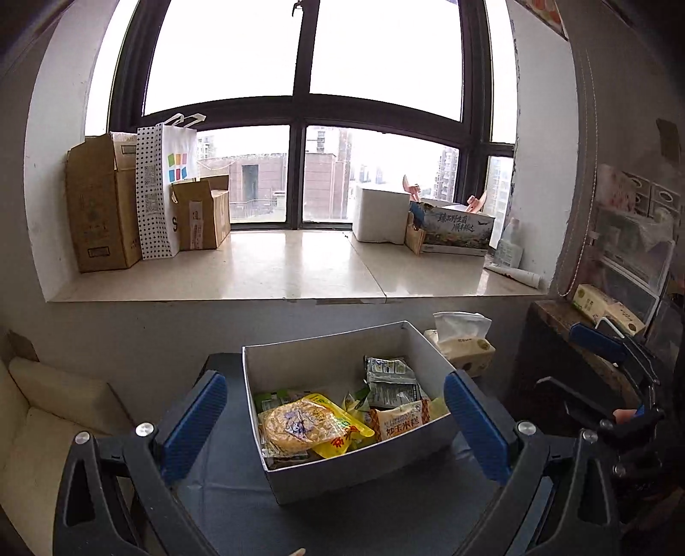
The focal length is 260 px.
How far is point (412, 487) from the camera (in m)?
0.289
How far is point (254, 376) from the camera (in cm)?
39.8
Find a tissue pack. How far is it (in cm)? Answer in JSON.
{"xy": [464, 341], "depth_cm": 47.7}
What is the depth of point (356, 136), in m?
0.866
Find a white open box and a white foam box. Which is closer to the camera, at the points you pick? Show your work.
White open box: pixel (343, 466), depth ~ 24.4 cm
White foam box: pixel (379, 214), depth ~ 81.2 cm
Compare the depths: 24.4 < 81.2
Closer: white open box
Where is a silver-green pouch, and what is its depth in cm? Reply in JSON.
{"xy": [389, 380], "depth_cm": 36.3}
